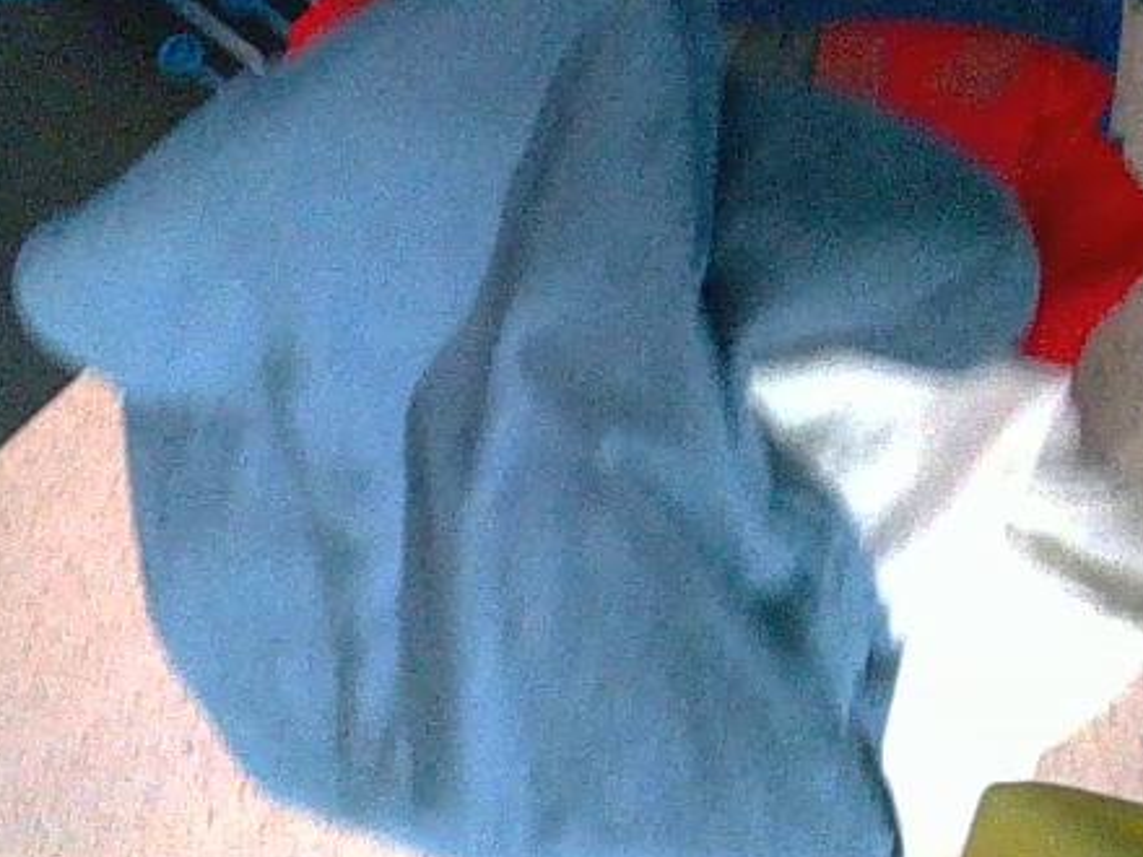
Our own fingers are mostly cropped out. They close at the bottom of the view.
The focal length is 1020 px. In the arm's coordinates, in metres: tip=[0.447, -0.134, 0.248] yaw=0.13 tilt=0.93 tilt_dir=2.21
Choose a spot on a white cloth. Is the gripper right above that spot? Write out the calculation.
White cloth: pixel (1004, 538)
Where the gripper would land: (806, 810)
Gap right in the image ≈ 0.037 m
Gap up in the image ≈ 0.055 m
Image right, in the arm's axes = (cos(yaw), sin(yaw)) = (cos(0.13), sin(0.13)) = (0.992, 0.130)
Image up, in the arm's axes = (-sin(yaw), cos(yaw)) = (-0.130, 0.992)
Move = gap right × image right + gap up × image up = 0.037 × (0.992, 0.130) + 0.055 × (-0.130, 0.992) = (0.030, 0.059) m
Goal = tip + move = (0.447, -0.134) + (0.030, 0.059) = (0.477, -0.075) m
Distance to move = √(0.030² + 0.059²) = 0.066 m
Lined up (within 0.02 m)? 0.066 ≥ 0.02, so no
